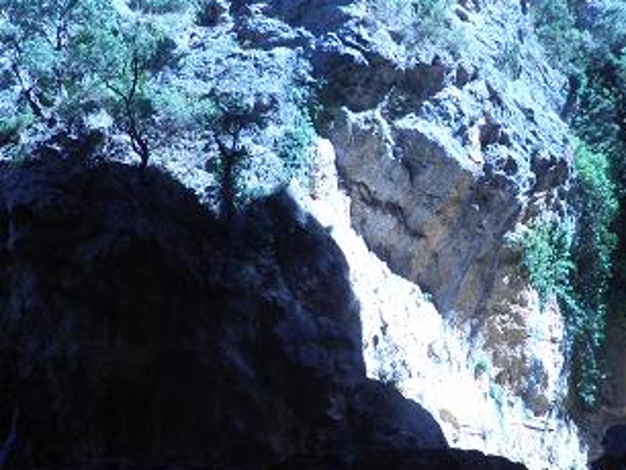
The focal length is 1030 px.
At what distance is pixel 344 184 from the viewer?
23.5 metres

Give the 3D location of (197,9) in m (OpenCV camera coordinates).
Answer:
(-3.32, -6.57, 30.32)

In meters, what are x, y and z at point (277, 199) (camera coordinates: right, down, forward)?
(-0.71, -0.73, 21.20)

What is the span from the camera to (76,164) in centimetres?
2030

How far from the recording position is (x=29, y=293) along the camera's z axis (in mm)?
18246

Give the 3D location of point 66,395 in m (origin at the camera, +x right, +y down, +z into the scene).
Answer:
(-3.97, 2.60, 17.39)

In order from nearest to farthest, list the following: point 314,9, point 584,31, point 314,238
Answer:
point 314,238 < point 314,9 < point 584,31

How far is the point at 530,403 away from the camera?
23834 millimetres

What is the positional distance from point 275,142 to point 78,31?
23.1 feet

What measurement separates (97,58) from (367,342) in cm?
917

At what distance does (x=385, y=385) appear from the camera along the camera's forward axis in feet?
57.5

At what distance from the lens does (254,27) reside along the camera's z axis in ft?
87.1

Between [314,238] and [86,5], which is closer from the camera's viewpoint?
[314,238]

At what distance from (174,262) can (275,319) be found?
2.09 m

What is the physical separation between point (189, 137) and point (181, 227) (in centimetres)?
297

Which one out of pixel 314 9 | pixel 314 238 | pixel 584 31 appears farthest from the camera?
pixel 584 31

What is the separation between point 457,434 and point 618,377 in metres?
6.81

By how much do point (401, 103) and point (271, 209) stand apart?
523 cm

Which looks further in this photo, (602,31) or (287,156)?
(602,31)

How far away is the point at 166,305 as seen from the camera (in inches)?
735

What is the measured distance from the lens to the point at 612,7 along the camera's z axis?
3612 cm

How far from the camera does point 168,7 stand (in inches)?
1224
